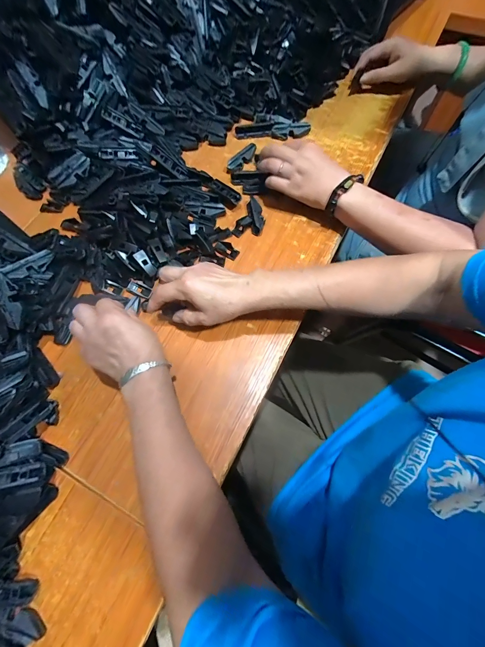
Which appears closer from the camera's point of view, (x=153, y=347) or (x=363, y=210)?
(x=153, y=347)

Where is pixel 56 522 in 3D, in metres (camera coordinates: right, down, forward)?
(-0.221, 0.236, 0.336)

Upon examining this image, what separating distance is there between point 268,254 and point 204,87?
38.0 cm

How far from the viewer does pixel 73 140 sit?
508 mm

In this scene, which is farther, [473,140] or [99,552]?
[473,140]

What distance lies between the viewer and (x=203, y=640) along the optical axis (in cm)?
18.3

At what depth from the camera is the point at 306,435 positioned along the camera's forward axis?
496 mm

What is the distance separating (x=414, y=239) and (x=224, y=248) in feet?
0.909

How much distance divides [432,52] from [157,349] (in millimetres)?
740

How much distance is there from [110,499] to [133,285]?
0.292 meters

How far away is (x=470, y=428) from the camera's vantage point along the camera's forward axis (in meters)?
0.229

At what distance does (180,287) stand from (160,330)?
0.105 m

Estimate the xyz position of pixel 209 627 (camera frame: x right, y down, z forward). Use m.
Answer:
(-0.022, 0.202, 0.188)

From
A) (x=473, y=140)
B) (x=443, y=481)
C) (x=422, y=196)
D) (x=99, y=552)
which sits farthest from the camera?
(x=422, y=196)

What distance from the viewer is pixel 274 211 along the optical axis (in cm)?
49.0

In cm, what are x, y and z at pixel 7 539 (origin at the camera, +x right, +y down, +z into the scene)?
(-25.1, 23.0, 30.2)

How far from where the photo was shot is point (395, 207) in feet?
1.317

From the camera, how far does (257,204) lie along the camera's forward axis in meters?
0.483

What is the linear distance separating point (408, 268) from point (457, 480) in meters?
0.210

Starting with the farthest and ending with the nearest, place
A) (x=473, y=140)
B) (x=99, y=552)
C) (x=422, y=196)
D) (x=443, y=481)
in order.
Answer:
(x=422, y=196) > (x=473, y=140) > (x=99, y=552) > (x=443, y=481)

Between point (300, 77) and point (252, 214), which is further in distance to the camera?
point (300, 77)

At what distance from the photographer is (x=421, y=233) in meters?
0.386

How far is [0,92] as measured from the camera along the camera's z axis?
1.644 ft
